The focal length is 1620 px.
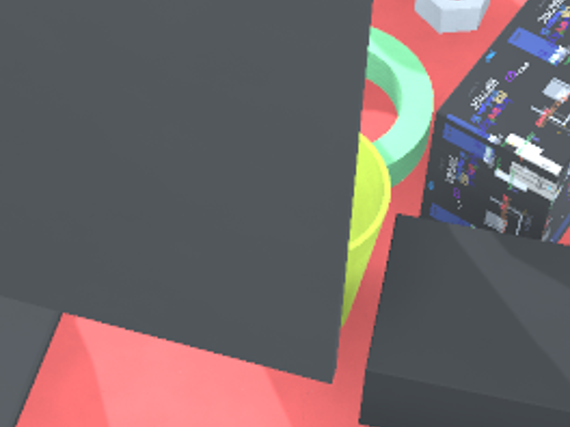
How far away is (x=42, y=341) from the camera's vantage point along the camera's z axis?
0.810m

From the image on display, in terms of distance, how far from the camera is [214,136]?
1.856ft

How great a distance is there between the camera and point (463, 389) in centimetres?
75.2

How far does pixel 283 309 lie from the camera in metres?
0.648

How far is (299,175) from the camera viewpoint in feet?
1.873

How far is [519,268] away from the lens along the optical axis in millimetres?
789
